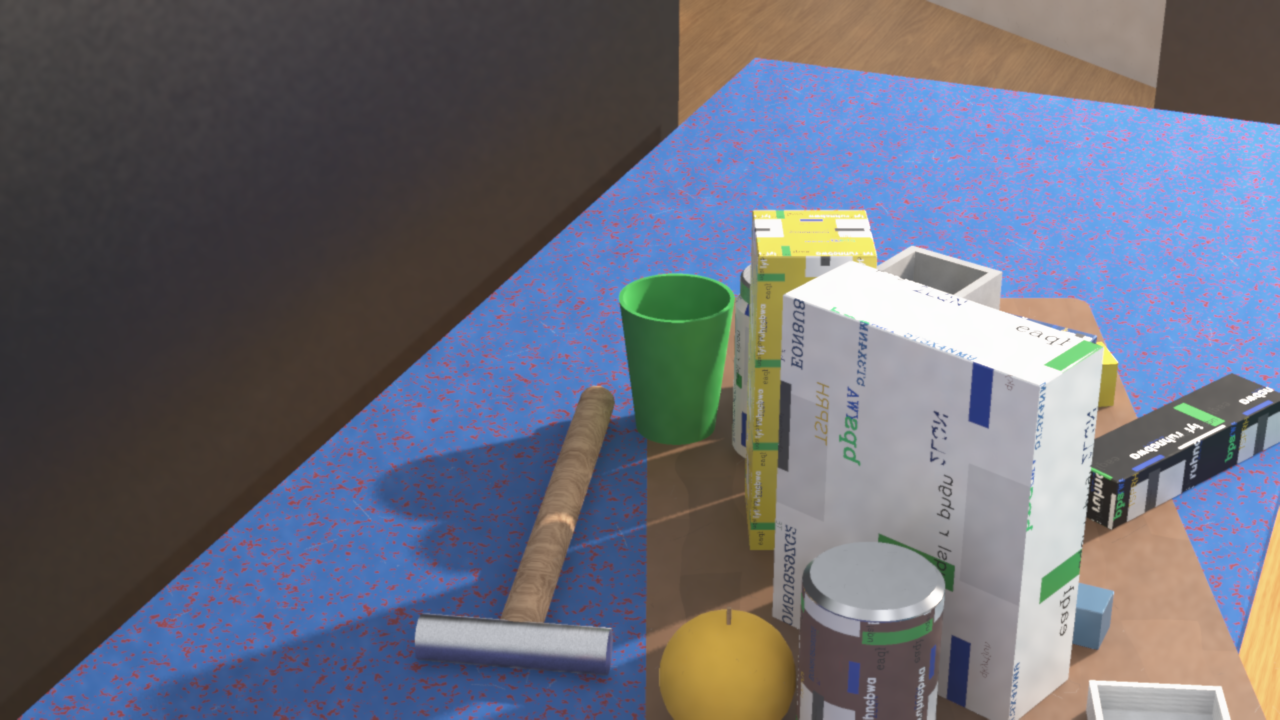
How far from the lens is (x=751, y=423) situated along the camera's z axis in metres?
1.323

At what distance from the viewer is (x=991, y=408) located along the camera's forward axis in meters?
1.106

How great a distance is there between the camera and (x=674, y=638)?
3.782 feet

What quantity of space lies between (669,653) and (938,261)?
1.707ft

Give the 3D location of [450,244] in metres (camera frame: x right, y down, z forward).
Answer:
(-0.160, -0.097, 1.805)

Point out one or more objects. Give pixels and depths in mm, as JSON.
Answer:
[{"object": "box", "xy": [1179, 447], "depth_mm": 1387}]

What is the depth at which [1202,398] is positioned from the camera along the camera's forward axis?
144.8cm

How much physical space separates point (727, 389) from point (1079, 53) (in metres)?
3.304

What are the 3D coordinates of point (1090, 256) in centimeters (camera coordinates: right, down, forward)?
(36.8, -8.5, 174.9)

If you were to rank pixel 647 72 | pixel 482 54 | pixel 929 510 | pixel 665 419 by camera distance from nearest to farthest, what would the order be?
pixel 929 510, pixel 665 419, pixel 482 54, pixel 647 72

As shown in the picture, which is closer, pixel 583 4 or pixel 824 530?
pixel 824 530

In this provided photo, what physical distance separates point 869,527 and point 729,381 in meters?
0.368

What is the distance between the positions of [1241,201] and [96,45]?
1.020 metres

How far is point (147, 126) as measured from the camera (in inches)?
53.48

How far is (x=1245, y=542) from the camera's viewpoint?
135.0cm

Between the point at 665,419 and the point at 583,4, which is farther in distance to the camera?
the point at 583,4

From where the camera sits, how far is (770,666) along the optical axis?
113.1 centimetres

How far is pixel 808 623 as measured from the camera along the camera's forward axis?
3.631 feet
